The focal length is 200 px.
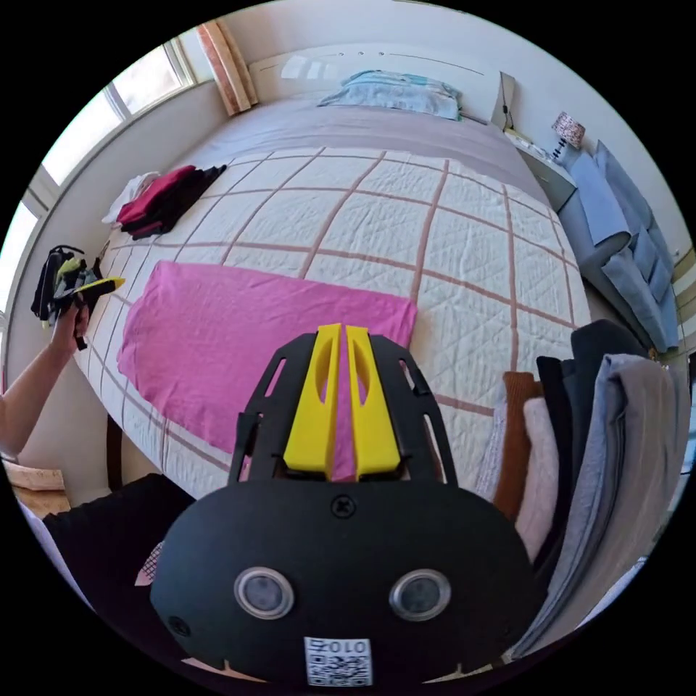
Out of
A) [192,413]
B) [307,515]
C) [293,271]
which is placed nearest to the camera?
[307,515]

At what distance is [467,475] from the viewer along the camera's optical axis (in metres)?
0.224

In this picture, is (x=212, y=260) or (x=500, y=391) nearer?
(x=500, y=391)

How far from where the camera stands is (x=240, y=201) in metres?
0.368

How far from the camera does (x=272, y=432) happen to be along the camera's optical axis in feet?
0.219

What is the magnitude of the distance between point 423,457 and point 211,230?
553mm

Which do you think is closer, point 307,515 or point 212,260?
point 307,515

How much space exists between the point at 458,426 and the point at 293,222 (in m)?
0.444

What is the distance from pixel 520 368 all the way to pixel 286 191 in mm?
579

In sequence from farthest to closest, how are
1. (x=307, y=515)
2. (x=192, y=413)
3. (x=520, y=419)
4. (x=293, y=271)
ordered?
(x=293, y=271) → (x=192, y=413) → (x=520, y=419) → (x=307, y=515)

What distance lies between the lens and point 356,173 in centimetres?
36.4

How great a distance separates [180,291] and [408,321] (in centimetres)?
41.8

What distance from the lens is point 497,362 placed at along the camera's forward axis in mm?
253

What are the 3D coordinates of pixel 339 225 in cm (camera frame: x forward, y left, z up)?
(32.4, 1.8, 23.7)

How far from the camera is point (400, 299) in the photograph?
0.265 metres

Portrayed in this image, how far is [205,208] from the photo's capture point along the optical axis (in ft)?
1.245

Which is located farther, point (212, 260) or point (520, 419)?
point (212, 260)

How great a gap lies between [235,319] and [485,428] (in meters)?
0.399

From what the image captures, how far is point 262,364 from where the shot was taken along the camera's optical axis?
25.5 cm

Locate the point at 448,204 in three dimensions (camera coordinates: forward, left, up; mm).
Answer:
(327, -208, 317)

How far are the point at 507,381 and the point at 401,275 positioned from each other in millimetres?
217

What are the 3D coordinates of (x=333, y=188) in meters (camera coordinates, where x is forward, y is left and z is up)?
(0.354, 0.036, 0.365)

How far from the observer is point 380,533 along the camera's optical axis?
39mm
